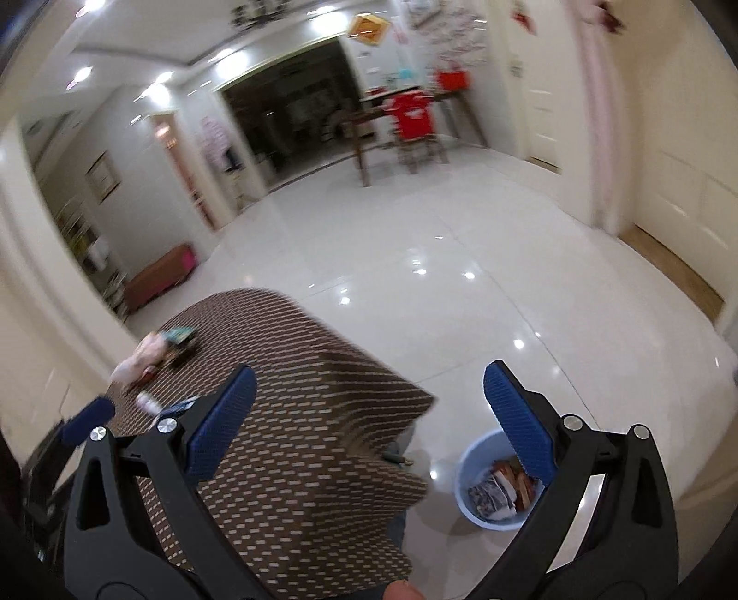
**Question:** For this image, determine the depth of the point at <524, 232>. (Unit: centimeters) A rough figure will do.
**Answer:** 150 centimeters

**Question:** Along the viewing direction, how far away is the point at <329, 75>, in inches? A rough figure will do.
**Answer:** 164 inches

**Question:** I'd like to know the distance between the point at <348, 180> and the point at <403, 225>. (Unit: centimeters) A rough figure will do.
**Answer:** 173 centimeters

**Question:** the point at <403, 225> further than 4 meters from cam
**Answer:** Nope

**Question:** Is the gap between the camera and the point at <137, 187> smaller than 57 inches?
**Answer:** Nope

